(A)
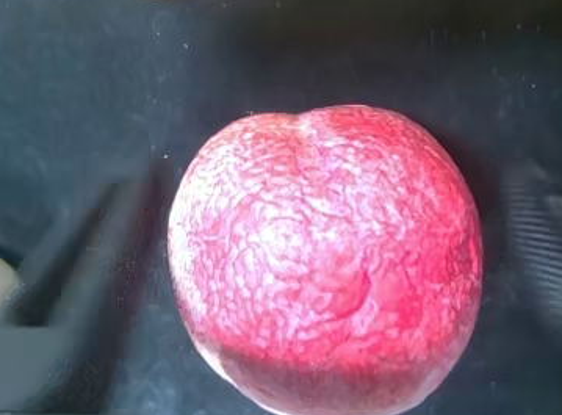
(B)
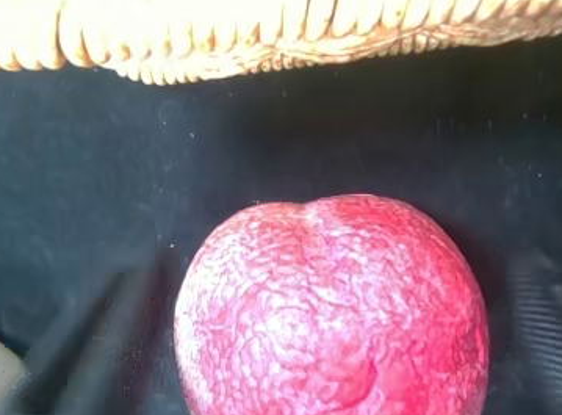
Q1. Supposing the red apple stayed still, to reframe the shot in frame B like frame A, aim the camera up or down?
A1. down

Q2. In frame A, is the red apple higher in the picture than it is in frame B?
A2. yes

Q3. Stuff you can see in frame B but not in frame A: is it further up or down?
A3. up

